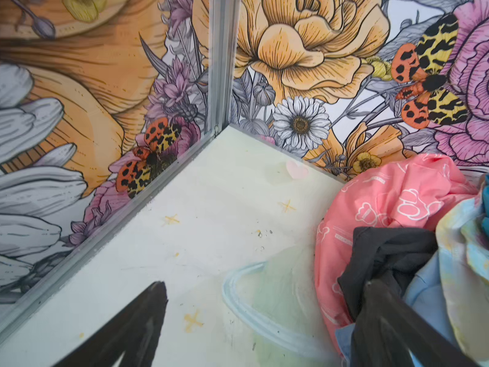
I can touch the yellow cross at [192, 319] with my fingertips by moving 8.9 cm left, 16.8 cm down and 9.0 cm forward.
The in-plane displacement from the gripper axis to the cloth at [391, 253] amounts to 14.6 cm right and 9.2 cm down.
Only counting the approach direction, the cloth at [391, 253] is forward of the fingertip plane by 11.2 cm.
